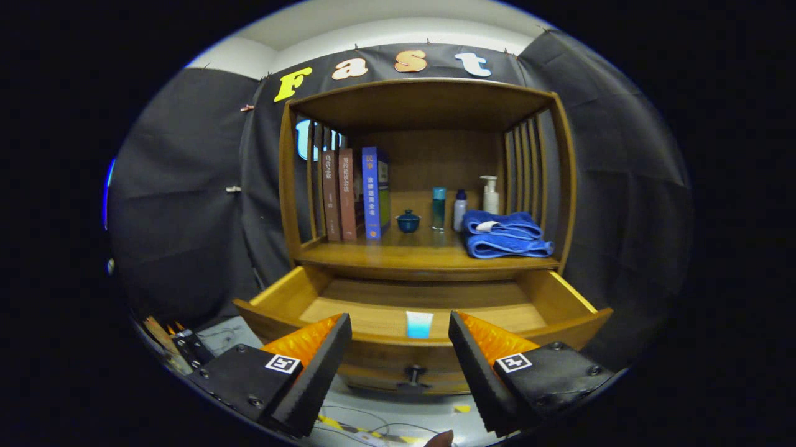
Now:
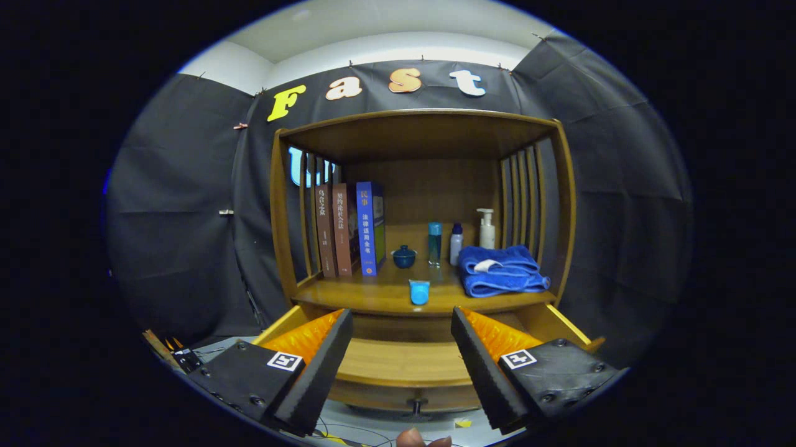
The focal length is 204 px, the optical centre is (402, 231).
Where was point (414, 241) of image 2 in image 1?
[418, 207]
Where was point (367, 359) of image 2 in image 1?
[367, 323]
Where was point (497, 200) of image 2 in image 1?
[501, 170]
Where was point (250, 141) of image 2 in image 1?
[257, 121]
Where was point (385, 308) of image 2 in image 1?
[389, 265]
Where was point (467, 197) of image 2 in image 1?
[471, 167]
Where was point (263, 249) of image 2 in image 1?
[270, 224]
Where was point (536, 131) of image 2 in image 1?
[535, 102]
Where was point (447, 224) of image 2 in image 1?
[451, 191]
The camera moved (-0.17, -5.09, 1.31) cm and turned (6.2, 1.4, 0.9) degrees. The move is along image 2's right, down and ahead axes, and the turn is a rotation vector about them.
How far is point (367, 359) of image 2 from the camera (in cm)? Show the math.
Same point in image 1: (367, 323)
Lens distortion: too large to triangulate
Estimated depth ≈ 30.9 cm
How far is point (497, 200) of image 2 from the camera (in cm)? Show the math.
Same point in image 1: (501, 170)
Lens distortion: too large to triangulate
Estimated depth ≈ 60.6 cm
